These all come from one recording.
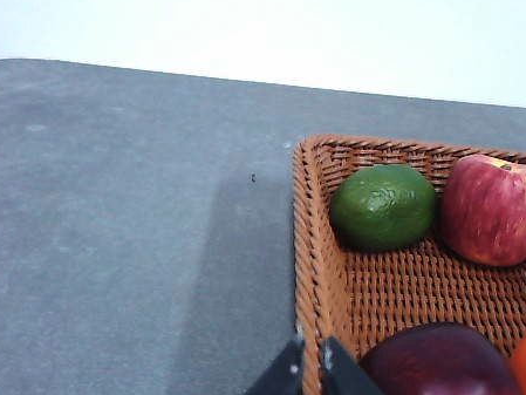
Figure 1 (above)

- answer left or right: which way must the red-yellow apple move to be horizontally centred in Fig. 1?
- Left
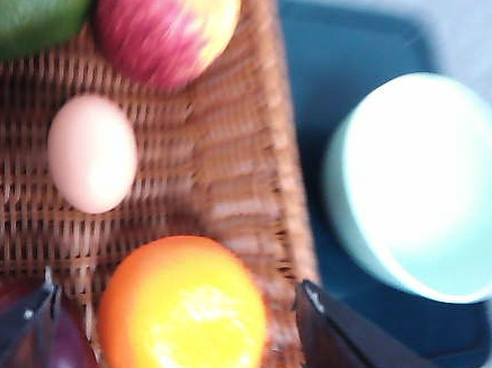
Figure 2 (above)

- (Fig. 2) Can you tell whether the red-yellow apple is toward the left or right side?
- Left
